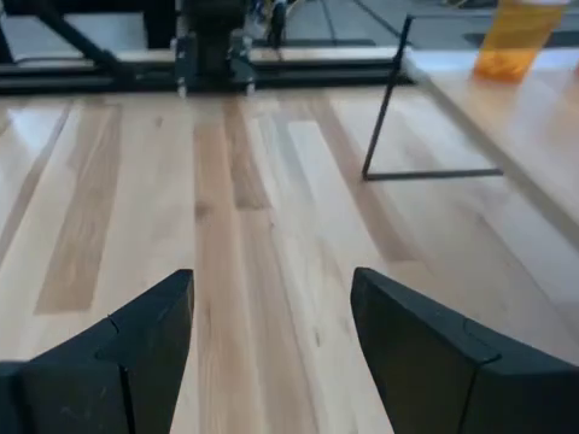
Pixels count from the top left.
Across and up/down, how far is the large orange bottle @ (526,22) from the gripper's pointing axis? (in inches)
7.9 inches to the right, 3.6 inches up.

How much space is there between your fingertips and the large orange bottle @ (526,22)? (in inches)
12.3 inches.

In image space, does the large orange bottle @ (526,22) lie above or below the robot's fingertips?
Above.

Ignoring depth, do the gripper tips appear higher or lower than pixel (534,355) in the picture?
Higher.

